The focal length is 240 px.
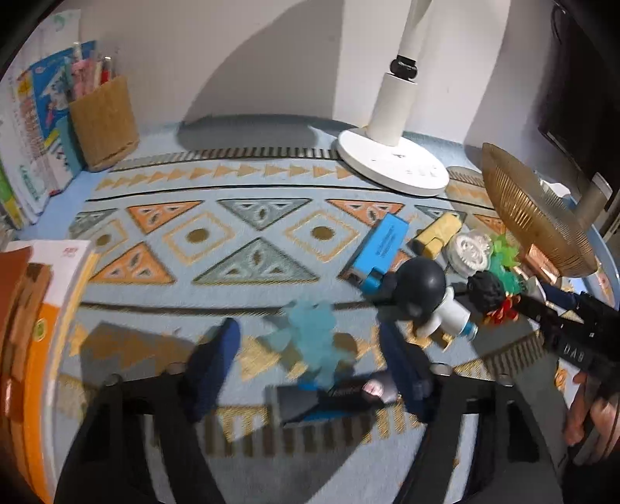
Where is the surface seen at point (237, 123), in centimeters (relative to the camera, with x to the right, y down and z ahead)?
(-10.4, -20.2, 30.5)

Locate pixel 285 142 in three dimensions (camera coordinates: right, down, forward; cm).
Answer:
(-2.9, -15.2, 28.6)

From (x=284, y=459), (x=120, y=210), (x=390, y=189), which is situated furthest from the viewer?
(x=390, y=189)

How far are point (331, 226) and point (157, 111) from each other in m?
0.342

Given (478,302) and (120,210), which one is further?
(120,210)

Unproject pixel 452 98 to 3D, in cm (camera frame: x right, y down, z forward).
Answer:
(25.4, -28.1, 28.9)

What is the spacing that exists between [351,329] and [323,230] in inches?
3.37

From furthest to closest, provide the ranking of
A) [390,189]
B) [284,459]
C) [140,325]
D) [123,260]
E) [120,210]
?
[390,189] > [120,210] > [123,260] > [140,325] > [284,459]

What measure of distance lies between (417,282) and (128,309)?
191mm

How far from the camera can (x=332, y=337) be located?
127mm

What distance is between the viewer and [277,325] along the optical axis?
139mm

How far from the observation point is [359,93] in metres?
0.297

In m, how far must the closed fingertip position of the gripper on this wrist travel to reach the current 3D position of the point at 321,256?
0.060

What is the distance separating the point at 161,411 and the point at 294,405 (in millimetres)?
70

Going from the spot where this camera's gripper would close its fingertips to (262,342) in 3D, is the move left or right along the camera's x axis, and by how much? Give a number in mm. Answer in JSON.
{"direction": "left", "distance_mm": 26}

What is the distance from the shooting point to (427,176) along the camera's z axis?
255 mm

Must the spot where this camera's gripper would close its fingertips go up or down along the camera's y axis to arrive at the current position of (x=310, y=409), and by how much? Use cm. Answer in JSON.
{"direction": "down", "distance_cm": 4.0}

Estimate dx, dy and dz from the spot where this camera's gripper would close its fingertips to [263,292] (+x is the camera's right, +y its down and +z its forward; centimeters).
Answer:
(-2.8, -1.3, 2.2)

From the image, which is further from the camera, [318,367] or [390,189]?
[390,189]

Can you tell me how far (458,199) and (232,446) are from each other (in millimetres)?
345

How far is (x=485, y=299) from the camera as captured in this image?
14.7cm

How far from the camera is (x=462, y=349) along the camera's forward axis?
13.9 cm

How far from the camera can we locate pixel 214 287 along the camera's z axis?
14.9 cm

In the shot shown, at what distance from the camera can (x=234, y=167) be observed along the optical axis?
0.239 meters

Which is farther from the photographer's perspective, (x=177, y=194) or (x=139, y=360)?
(x=177, y=194)

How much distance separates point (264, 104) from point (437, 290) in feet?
1.111

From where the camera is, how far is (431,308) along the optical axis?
0.445ft
